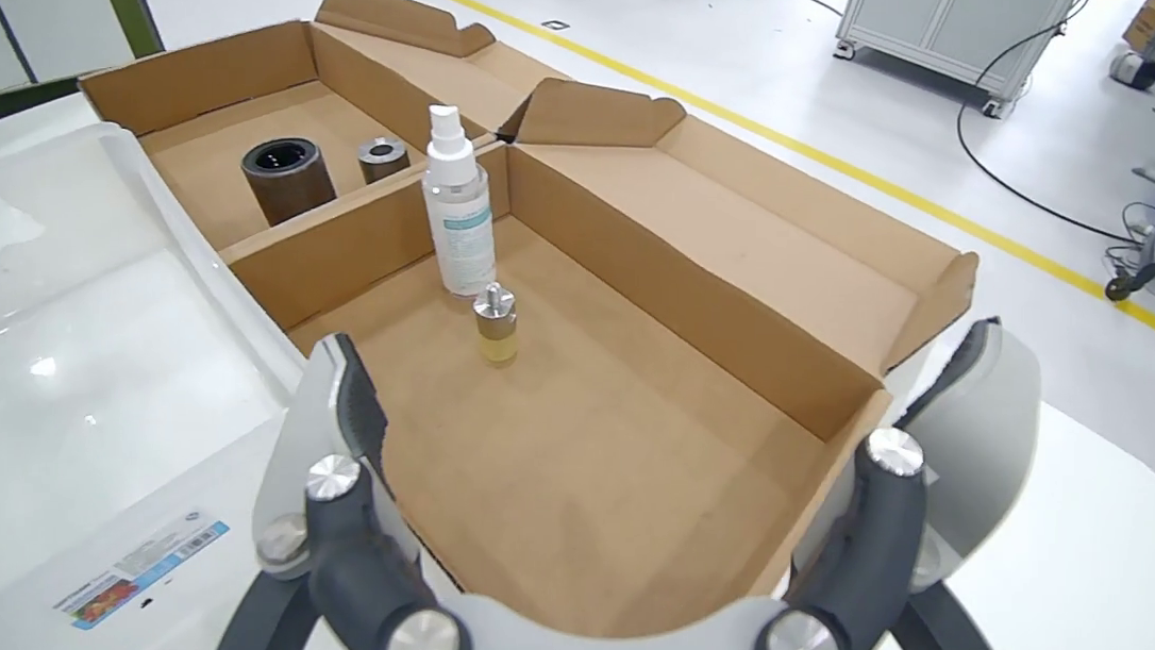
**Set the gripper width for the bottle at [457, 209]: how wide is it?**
The bottle at [457, 209] is approximately 3.9 cm in width.

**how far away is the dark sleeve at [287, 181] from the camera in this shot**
The range from the camera to the dark sleeve at [287, 181] is 34.5 cm.

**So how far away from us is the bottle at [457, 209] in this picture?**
The bottle at [457, 209] is at a depth of 31.6 cm.

